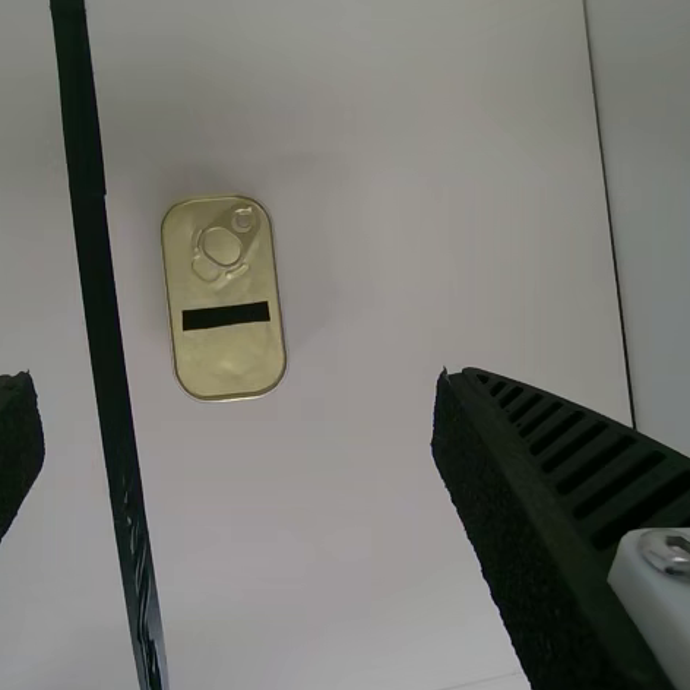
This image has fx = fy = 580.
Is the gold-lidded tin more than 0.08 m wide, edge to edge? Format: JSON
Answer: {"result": false}
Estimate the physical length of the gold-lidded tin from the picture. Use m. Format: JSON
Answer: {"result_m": 0.10}
